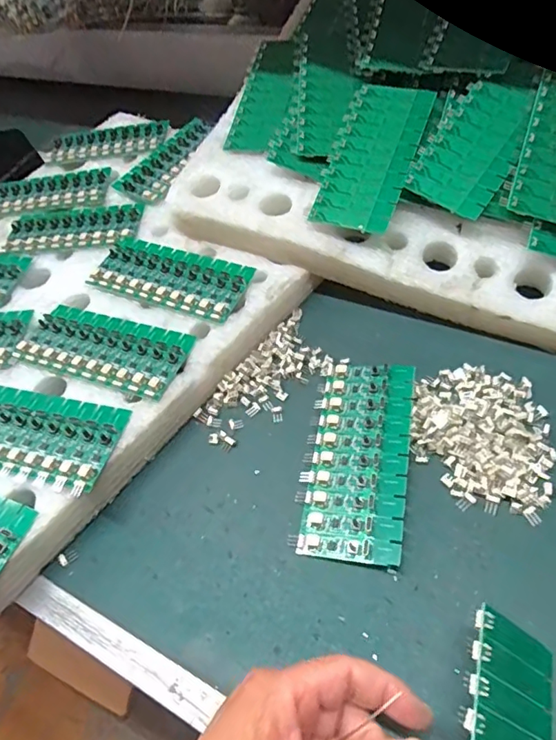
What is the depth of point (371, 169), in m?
0.408
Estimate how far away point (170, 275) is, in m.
0.430
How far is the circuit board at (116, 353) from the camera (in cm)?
39.8
